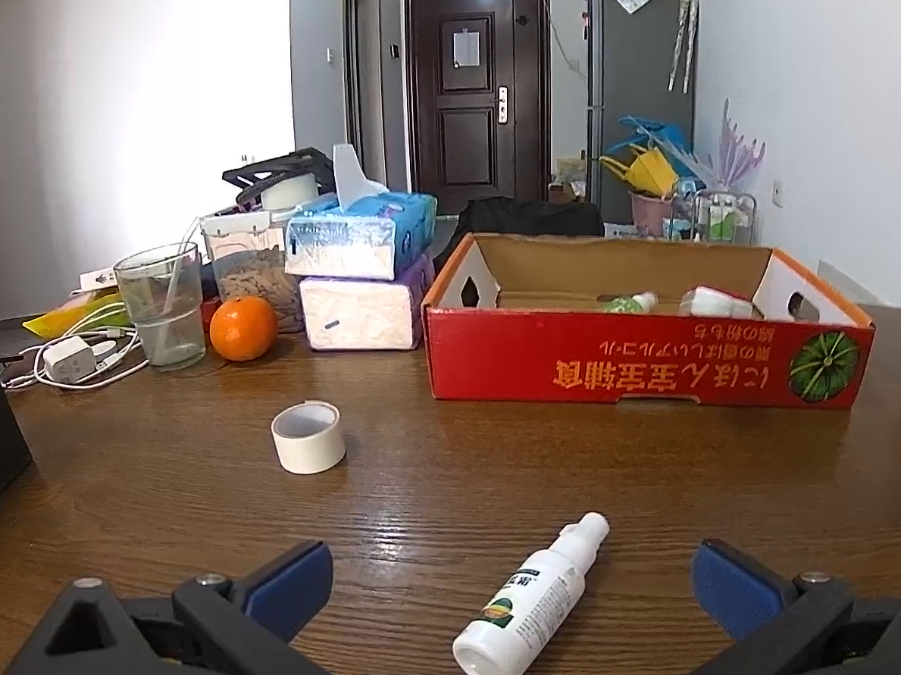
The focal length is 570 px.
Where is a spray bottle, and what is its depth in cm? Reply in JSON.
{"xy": [498, 647], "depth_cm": 19.0}
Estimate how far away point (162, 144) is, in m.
2.295
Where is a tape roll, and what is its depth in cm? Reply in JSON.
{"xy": [308, 438], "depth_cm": 31.6}
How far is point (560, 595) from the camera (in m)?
0.216
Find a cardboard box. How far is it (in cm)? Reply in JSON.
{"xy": [514, 318], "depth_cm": 36.3}
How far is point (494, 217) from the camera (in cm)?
174.1
